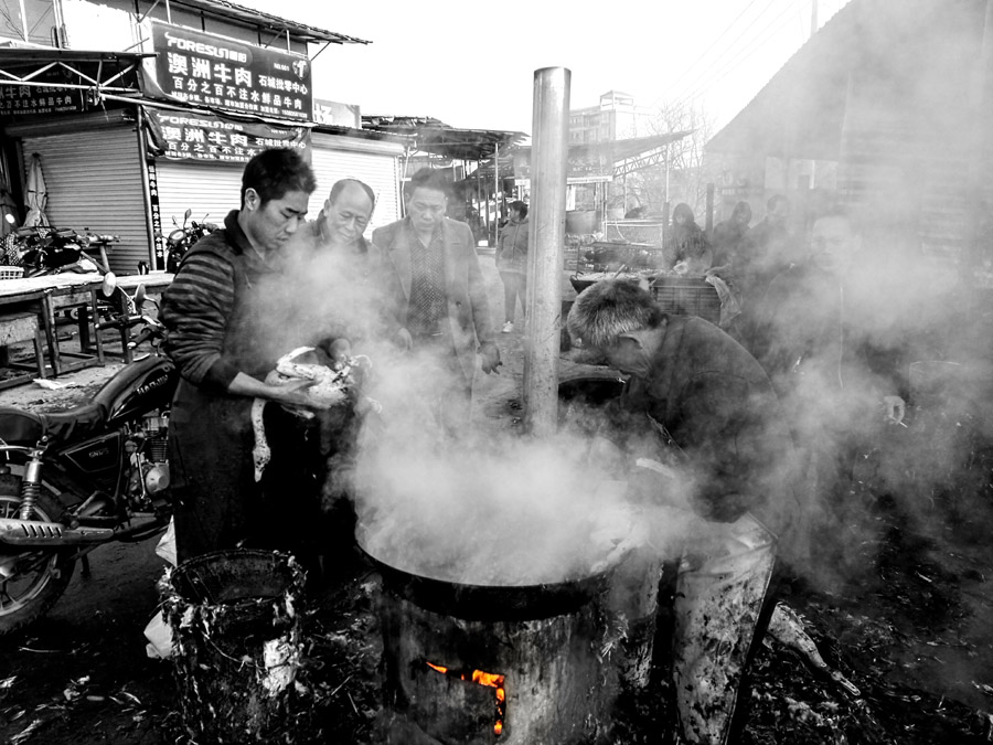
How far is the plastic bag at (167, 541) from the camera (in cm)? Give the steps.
Opposite edges: (172, 516), (172, 566)
Physical size ≈ 25.0 cm
Size in the image = 566 - 516 = 50 px
Focal length ≈ 650 px
Distance = focal length · physical size / size in the image = 650 · 25.0 / 50 = 325.0 cm
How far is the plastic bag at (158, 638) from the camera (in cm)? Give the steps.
Opposite edges: (159, 611), (165, 659)
Physical size ≈ 23.8 cm
Size in the image = √((165 - 159)² + (659 - 611)²) = 48 px
Distance = focal length · physical size / size in the image = 650 · 23.8 / 48 = 322.3 cm
